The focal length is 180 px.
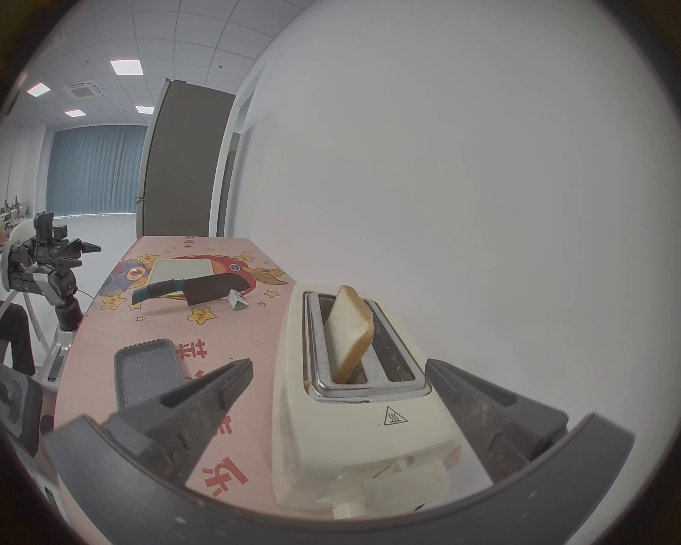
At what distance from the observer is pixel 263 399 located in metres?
0.212

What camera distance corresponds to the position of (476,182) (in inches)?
9.03

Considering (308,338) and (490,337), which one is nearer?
(308,338)

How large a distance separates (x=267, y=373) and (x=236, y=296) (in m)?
0.217

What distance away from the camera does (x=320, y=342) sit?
0.136 metres

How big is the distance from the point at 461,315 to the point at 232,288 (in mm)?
488

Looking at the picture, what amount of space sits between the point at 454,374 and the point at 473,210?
0.267 meters

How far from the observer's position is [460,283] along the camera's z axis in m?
0.260

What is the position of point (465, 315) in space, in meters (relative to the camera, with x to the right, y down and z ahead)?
(0.199, 0.071, 0.253)

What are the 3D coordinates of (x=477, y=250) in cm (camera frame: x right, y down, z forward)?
(20.8, -3.2, 23.8)

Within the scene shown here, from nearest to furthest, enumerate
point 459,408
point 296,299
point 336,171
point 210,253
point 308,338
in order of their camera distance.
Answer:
point 459,408
point 308,338
point 296,299
point 336,171
point 210,253

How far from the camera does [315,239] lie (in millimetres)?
542

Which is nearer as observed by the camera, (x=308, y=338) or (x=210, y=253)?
(x=308, y=338)

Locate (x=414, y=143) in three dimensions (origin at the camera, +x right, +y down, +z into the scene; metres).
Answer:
(0.145, -0.250, 0.300)

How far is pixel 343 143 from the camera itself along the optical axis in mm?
442

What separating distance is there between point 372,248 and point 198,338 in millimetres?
386

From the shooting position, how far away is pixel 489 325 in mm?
225

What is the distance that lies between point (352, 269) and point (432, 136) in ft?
1.074

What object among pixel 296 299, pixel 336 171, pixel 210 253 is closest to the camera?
pixel 296 299

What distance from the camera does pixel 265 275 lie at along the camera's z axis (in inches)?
23.25

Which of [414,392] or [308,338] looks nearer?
[414,392]

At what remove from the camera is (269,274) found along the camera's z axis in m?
0.603

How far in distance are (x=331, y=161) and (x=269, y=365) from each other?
0.522m
